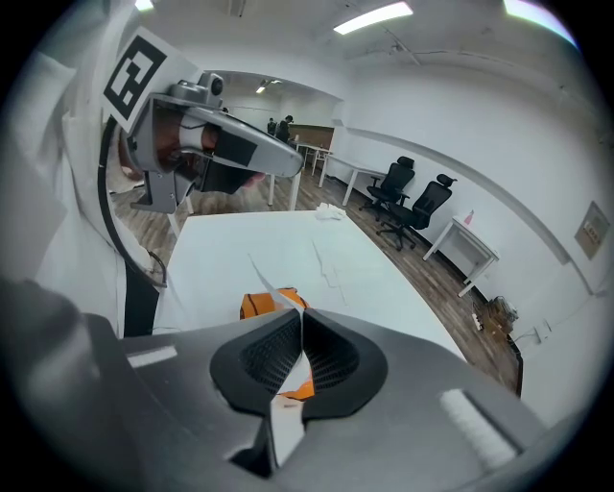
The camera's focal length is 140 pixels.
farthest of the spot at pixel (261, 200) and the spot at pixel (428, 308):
the spot at pixel (261, 200)
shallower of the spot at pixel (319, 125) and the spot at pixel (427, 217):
the spot at pixel (427, 217)
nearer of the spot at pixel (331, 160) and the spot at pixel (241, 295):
the spot at pixel (241, 295)
